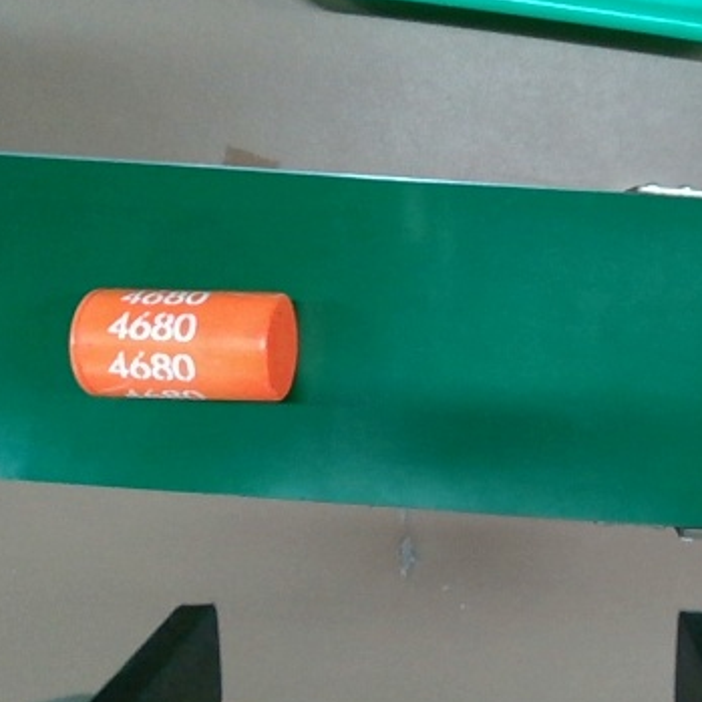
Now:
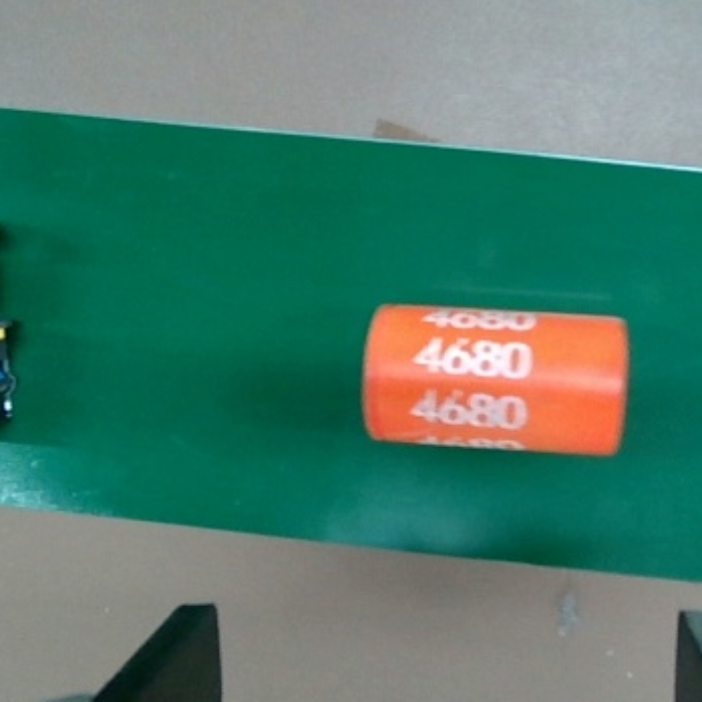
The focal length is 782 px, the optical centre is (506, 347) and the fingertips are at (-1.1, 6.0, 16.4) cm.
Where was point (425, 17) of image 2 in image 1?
[262, 60]
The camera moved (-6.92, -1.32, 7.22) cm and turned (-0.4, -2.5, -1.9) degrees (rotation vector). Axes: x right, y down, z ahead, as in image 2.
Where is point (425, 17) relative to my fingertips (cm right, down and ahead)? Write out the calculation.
Match in image 1: (262, 60)
Lens distortion: small
Corrected for the turn = (262, 60) rotated by (0.4, 2.5, 1.9) degrees = (308, 50)
Parallax in x = 308 - 425 = -117 px
Pixels from centre = 308 - 506 = -198 px
Depth = (focal length · move right - pixels from centre · move ahead) / parallax = (782 · (-6.92) - (-198) · 7.22) / (-117) = (-5411.44 - (-1429.56)) / (-117) = -3981.88 / (-117) = 34.0 cm
Right of the camera ≈ -3.5 cm
Down from the camera ≈ -14.5 cm
From the fingertips = (right, down, depth) - fingertips = (-3.5, -14.5, 34.0) - (-1.1, 6.0, 16.4) = (-2.4, -20.5, 17.6) cm
Between the fingers? no
